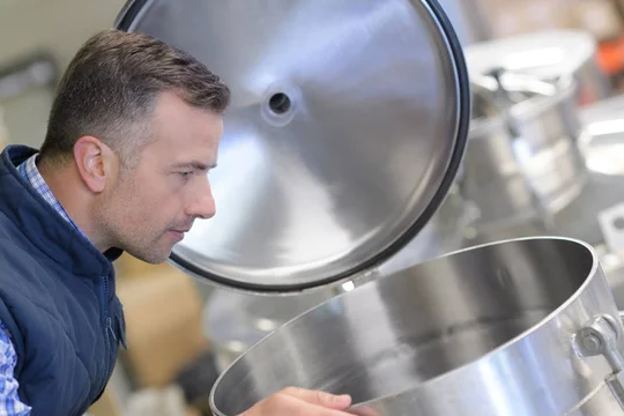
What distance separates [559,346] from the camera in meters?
0.85

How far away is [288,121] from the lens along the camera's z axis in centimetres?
134

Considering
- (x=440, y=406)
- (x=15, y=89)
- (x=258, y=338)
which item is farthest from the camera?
(x=15, y=89)

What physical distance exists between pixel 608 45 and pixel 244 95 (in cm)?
521

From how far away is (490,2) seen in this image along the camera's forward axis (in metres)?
6.37

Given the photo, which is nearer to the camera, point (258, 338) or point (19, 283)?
point (19, 283)

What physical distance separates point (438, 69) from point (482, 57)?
1.06 m

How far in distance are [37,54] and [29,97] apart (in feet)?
1.01

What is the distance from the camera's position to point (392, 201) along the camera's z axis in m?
1.38

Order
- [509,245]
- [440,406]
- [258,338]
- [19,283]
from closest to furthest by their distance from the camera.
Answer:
[440,406]
[19,283]
[509,245]
[258,338]

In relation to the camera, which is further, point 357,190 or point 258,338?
point 258,338

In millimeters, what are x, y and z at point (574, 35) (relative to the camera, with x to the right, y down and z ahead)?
(748, -491, 2464)

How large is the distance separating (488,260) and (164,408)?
3437mm

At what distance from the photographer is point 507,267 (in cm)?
121

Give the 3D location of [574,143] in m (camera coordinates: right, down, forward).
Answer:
(0.57, -0.14, 1.88)

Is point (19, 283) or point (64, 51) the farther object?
point (64, 51)

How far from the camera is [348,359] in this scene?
1287 mm

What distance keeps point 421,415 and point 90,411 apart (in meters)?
2.70

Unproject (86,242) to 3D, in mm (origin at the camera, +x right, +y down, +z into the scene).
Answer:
(-286, 43, 1090)

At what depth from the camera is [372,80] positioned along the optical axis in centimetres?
135

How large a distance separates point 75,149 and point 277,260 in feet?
1.28

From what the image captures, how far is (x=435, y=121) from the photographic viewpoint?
4.41ft

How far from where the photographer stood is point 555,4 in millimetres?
6250
